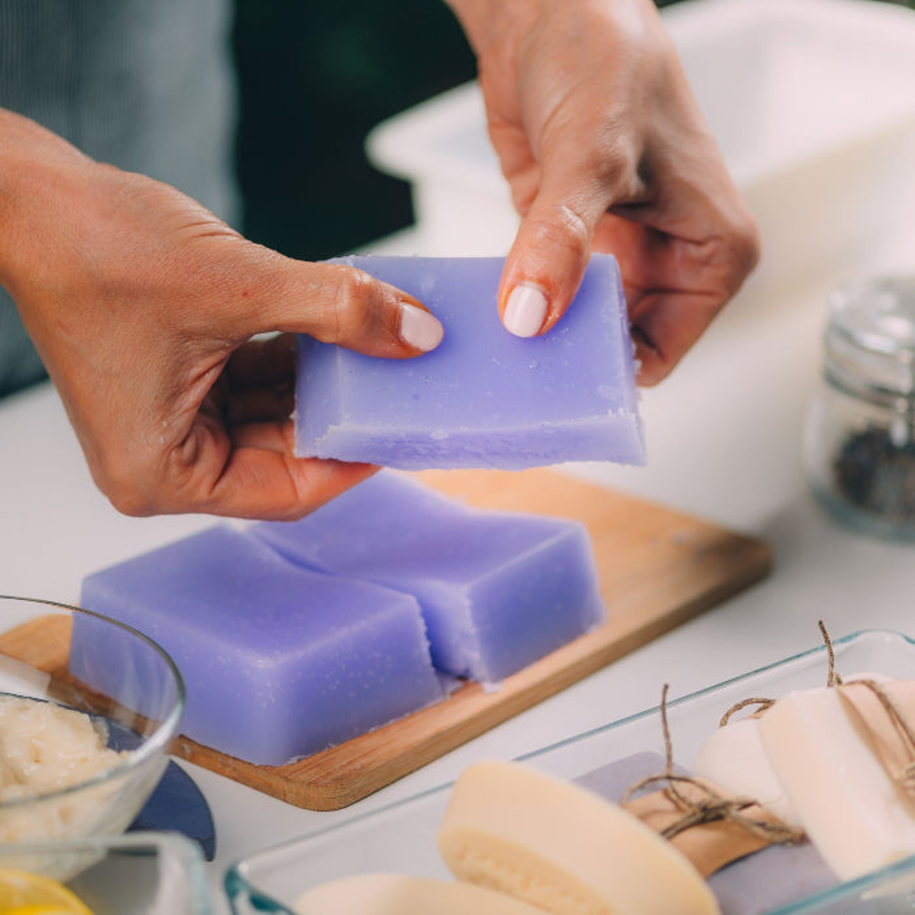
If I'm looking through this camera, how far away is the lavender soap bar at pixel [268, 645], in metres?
0.55

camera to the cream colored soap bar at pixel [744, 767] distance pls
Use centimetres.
47

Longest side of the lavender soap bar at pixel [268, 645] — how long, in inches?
4

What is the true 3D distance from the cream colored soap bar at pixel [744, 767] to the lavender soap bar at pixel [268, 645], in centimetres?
15

